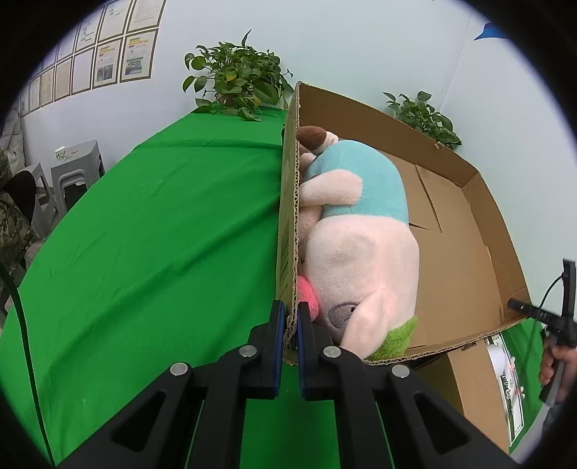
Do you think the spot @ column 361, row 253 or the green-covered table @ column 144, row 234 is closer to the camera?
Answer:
spot @ column 361, row 253
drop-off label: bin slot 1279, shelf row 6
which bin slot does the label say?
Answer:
bin slot 1279
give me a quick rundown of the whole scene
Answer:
A cardboard box holding plush toys sits on a table with a green cover, with dark gripper fingers in front of it. Behind are leafy green plants, a pale wall with framed papers, and a grey stool off to the left. Another dark gripper and part of a hand show at the right edge.
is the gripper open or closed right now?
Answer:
The two dark fingers look closed, with their tips nearly touching.
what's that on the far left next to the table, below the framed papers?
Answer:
It's a grey plastic stool.
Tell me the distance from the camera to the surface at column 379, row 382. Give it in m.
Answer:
0.062
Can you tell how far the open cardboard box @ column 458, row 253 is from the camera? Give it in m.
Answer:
0.296
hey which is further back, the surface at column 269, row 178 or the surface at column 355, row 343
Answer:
surface at column 269, row 178
